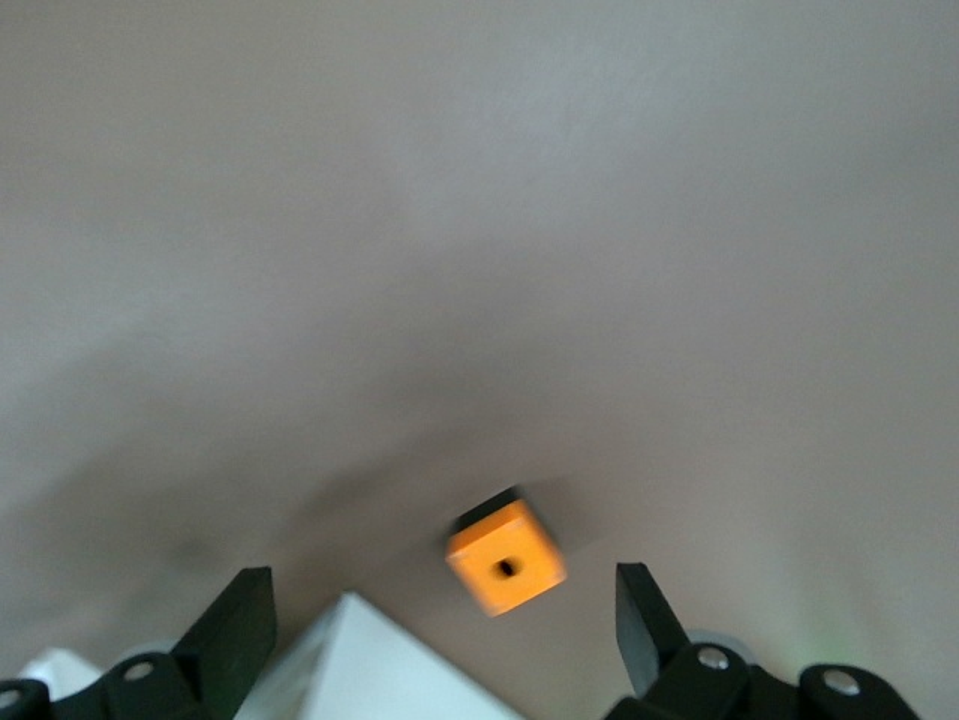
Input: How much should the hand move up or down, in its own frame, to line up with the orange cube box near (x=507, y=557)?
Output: You'd move 16.0 centimetres down.
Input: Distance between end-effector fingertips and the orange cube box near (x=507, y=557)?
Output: Around 38.5 centimetres, I'd say.
